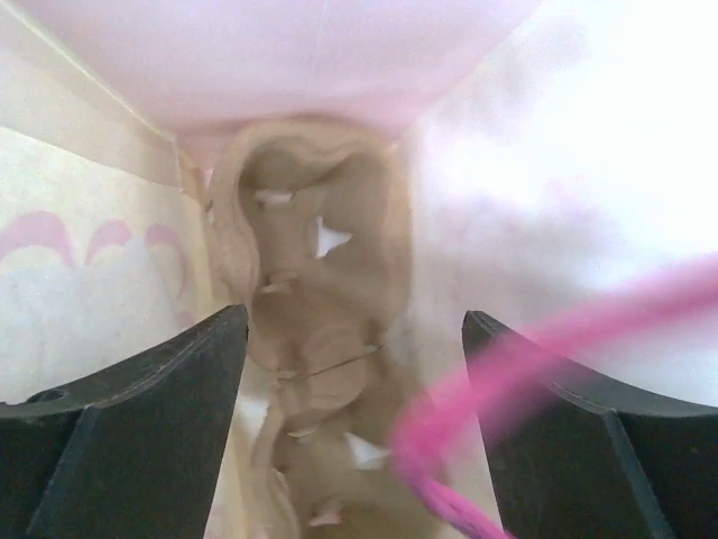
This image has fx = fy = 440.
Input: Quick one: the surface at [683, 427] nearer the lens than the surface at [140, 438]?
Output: Yep
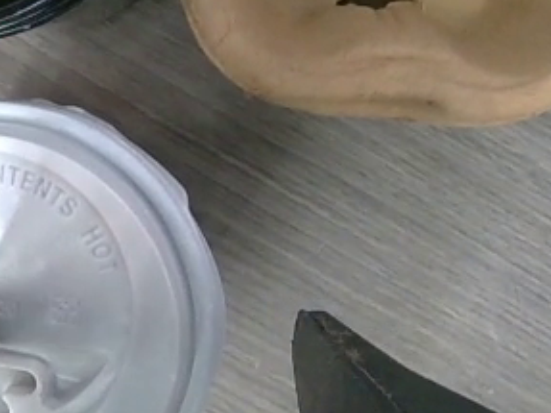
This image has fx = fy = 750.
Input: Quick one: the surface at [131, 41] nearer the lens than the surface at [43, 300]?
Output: Nope
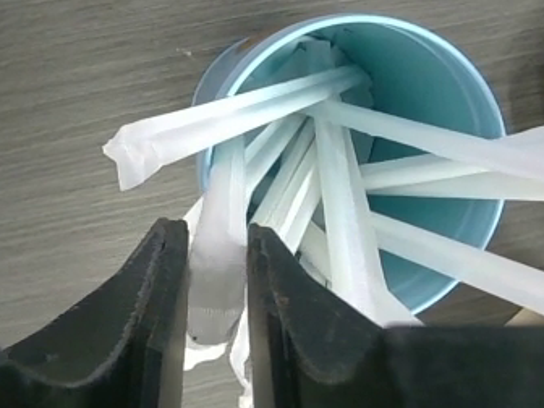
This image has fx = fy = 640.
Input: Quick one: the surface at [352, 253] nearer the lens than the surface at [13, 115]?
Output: Yep
